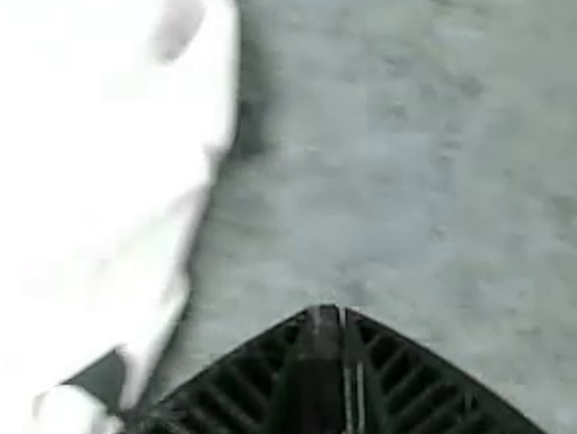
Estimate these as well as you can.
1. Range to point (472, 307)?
11.3 inches
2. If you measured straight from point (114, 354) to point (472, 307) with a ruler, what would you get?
4.4 inches
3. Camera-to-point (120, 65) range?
10.8 inches
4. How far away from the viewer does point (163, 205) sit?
10.5 inches
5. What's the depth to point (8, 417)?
11.0 inches
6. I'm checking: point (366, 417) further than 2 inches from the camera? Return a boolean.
true
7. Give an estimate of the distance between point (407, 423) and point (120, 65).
7.6 inches
